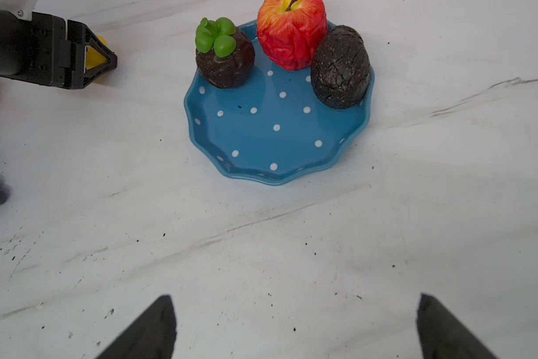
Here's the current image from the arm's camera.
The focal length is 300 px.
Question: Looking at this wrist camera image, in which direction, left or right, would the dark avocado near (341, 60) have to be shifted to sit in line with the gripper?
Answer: left

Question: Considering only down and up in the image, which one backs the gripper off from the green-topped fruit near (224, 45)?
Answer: down

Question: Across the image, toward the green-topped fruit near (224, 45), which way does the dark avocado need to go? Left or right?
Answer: left

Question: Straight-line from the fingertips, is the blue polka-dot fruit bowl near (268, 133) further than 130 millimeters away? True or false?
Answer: true

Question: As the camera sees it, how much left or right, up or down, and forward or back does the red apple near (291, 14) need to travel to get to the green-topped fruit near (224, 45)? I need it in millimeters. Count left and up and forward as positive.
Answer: [65, -24, 10]

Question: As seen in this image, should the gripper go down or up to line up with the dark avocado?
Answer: up

